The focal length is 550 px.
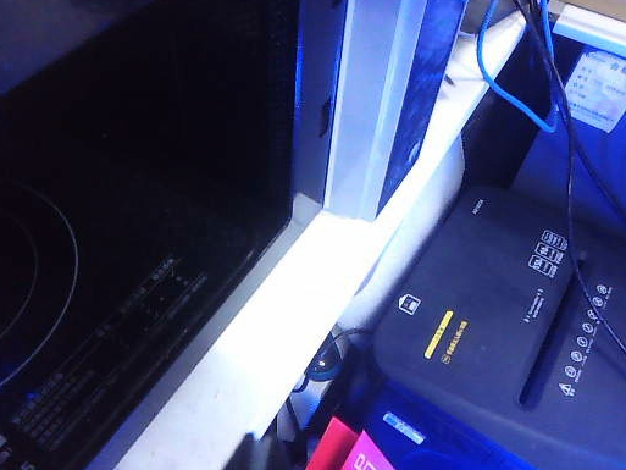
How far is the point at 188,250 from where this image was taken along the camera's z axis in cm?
32.2

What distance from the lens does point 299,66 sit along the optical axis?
250 mm

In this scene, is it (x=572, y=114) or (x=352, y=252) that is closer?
(x=352, y=252)

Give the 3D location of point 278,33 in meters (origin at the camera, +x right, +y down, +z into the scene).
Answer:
(-0.015, -0.087, 0.237)

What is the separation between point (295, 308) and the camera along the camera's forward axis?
34.8 cm

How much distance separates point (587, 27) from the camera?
58.5 centimetres

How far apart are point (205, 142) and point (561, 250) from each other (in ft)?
1.791

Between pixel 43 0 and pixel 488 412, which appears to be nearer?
pixel 43 0

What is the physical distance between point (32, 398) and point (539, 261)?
0.597m

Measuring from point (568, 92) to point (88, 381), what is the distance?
0.599 metres

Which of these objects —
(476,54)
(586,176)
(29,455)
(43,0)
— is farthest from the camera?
(586,176)

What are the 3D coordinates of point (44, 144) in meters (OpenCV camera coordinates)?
(-0.175, -0.059, 0.362)

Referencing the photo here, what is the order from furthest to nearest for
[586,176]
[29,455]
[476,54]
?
[586,176]
[476,54]
[29,455]

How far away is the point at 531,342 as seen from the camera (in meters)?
0.627

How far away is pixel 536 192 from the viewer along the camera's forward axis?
77.6cm

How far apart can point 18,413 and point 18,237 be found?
104mm

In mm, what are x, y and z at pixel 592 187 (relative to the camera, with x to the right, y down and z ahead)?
(361, -62, 716)

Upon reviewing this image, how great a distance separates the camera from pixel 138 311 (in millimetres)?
298

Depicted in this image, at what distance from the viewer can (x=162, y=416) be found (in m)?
0.297

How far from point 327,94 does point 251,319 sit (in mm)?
141

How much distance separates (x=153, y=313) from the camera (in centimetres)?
29.9

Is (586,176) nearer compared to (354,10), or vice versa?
(354,10)

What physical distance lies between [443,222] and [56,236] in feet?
1.849
